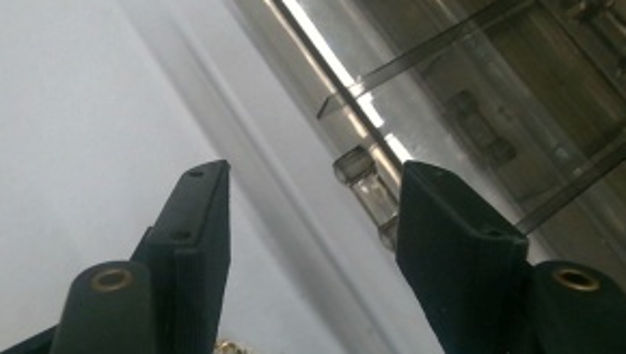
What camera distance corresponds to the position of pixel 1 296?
15.2 centimetres

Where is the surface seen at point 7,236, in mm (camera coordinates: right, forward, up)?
(-110, 158, -22)

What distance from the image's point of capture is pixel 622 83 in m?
0.150

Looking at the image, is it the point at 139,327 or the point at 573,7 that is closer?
the point at 139,327

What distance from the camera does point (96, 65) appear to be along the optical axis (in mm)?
186

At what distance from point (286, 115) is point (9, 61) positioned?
0.115 m

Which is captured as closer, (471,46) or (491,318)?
(491,318)

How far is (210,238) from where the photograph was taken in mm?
76

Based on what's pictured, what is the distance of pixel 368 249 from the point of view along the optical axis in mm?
194

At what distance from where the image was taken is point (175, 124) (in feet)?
0.616

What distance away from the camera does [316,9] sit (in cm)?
22.4

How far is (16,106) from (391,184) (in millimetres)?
146

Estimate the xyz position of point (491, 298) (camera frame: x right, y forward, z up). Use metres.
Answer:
(0.028, 0.077, -0.019)

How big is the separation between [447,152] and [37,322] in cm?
17.9

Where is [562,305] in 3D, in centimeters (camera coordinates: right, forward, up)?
(3.3, 6.6, -1.7)

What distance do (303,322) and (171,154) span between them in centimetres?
8.3

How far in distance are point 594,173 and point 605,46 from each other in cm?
5.2

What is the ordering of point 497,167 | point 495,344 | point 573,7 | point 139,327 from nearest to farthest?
1. point 139,327
2. point 495,344
3. point 573,7
4. point 497,167

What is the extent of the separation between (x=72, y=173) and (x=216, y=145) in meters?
0.057

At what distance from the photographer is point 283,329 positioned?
17.6 cm

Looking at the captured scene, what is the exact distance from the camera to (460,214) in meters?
0.081

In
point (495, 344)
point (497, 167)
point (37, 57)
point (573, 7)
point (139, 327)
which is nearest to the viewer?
point (139, 327)

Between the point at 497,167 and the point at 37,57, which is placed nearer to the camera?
the point at 37,57
